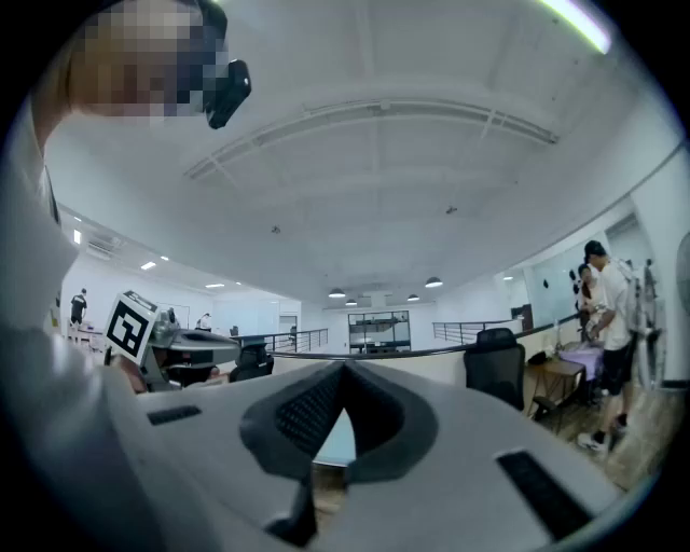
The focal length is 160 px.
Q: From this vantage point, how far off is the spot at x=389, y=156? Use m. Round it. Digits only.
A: 2.2
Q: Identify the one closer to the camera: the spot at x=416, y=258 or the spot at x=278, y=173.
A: spot at x=278, y=173
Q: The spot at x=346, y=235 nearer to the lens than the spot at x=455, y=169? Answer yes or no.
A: No
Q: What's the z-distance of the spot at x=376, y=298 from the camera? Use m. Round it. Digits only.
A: 7.4
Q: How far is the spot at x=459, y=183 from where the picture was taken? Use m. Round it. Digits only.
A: 2.5
